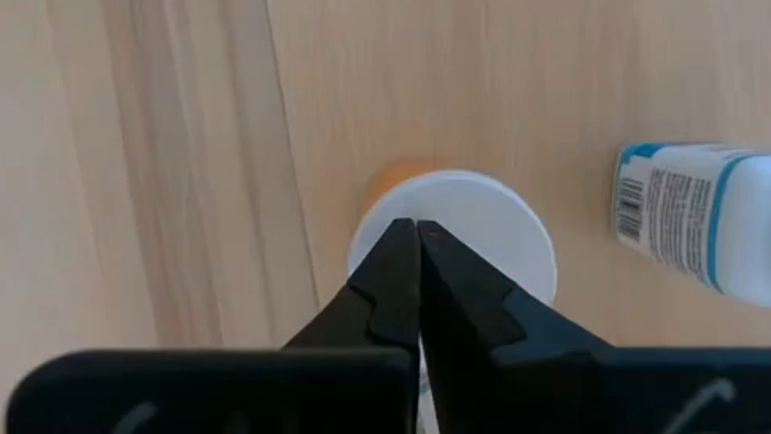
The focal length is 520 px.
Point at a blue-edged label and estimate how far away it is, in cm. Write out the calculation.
Location: (678, 215)
Opposite edges: (659, 260), (692, 143)
Span in the image = √((692 − 659)² + (260 − 143)²) = 122 px
True span ≈ 3.4 cm
Depth = focal length × true span / span in the image = 520 × 3.4 / 122 = 14.5 cm
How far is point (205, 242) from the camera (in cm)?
21.9
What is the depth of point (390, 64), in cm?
17.2
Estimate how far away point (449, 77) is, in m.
0.173
